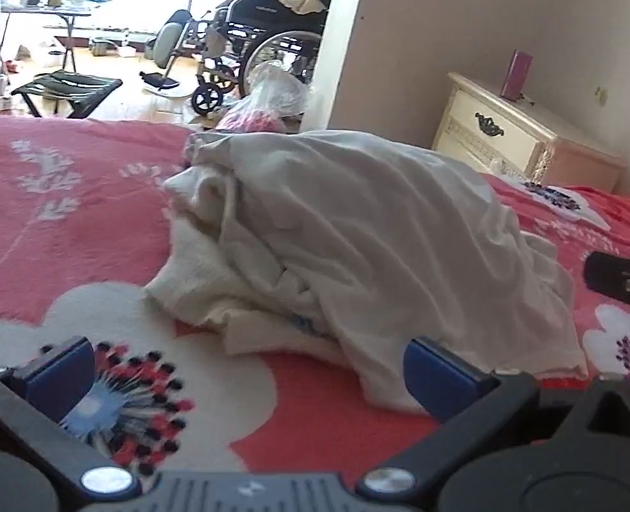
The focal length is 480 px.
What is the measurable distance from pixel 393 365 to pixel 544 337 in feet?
0.570

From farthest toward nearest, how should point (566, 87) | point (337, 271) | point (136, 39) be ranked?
point (136, 39), point (566, 87), point (337, 271)

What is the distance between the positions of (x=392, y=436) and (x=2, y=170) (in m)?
0.478

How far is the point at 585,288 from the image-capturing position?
597mm

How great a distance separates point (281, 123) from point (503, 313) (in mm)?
1559

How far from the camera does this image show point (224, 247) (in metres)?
0.384

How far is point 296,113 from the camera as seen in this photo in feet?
5.912

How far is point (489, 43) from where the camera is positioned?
5.097 ft

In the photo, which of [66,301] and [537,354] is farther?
[537,354]

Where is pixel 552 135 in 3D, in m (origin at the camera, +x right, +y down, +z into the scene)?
(0.630, -0.302, 1.125)

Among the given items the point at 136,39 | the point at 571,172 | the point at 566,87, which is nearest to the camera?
the point at 571,172

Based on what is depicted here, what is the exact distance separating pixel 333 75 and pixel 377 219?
1355 millimetres

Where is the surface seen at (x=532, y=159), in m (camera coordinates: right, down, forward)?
(0.586, -0.245, 1.175)

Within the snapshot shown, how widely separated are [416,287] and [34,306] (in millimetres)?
300

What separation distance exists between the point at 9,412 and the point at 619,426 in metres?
0.116

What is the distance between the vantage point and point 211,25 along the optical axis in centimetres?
192.3

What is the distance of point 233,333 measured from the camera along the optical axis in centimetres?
34.1

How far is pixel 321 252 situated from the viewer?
40.1 cm

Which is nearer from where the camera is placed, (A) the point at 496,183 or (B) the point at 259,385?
(B) the point at 259,385

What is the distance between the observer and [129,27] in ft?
9.014

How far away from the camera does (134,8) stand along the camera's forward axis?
2.690 metres

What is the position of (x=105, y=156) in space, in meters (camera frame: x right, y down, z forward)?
(-0.250, -0.120, 0.533)

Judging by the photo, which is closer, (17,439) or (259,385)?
(17,439)
